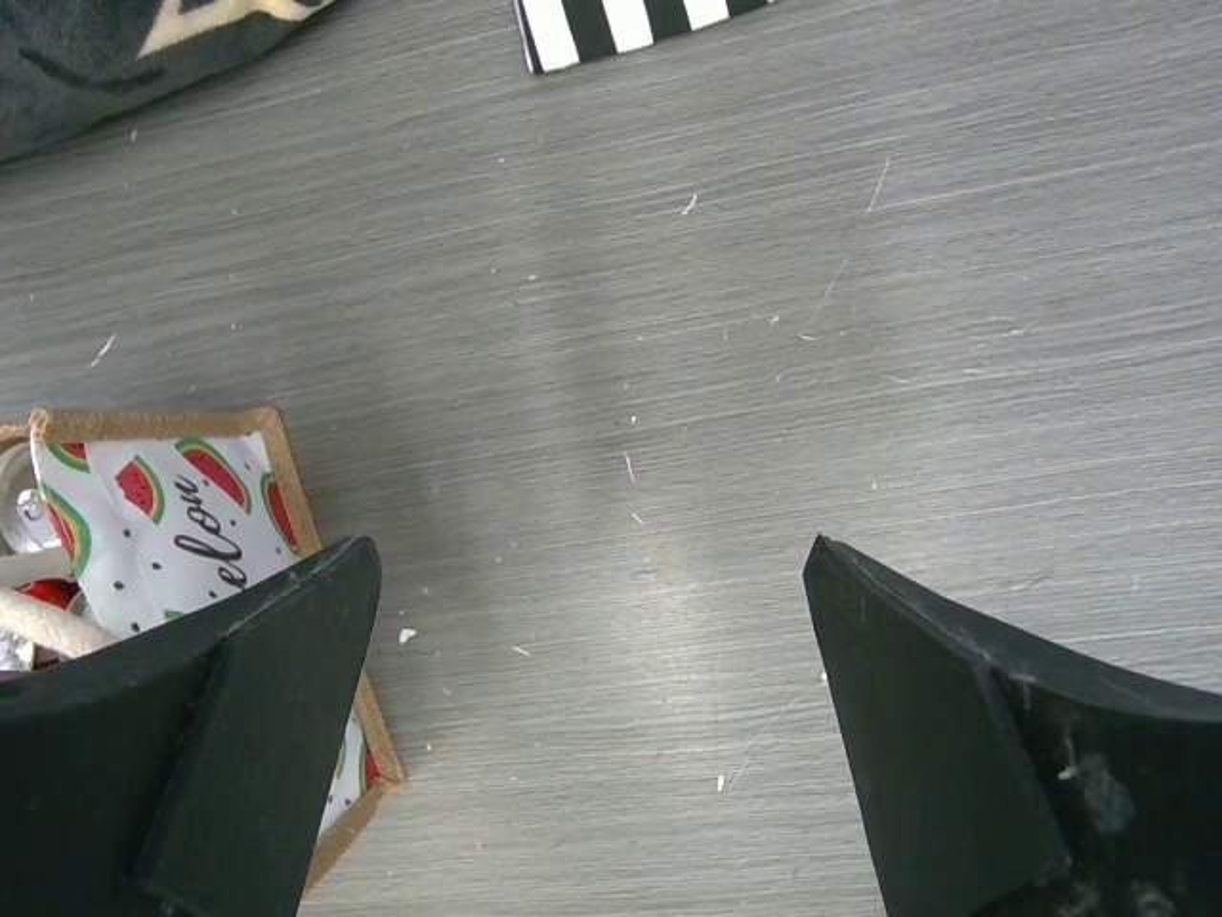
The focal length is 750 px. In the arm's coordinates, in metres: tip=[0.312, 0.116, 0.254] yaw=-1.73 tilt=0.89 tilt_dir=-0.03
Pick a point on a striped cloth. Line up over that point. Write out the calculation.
Striped cloth: at (566, 33)
Where the gripper would land: (667, 505)
Gap right in the image ~ -0.049 m
Gap up in the image ~ 0.236 m
Image right, in the arm's axes = (cos(yaw), sin(yaw)) = (cos(-1.73), sin(-1.73)) = (-0.159, -0.987)
Image up, in the arm's axes = (-sin(yaw), cos(yaw)) = (0.987, -0.159)
Move = gap right * image right + gap up * image up = -0.049 * (-0.159, -0.987) + 0.236 * (0.987, -0.159) = (0.241, 0.011) m
Goal = tip + move = (0.312, 0.116) + (0.241, 0.011) = (0.553, 0.127) m
Length of the move = sqrt(0.241**2 + 0.011**2) = 0.241 m
Lined up before moving (within 0.02 m)? 0.241 >= 0.02, so no
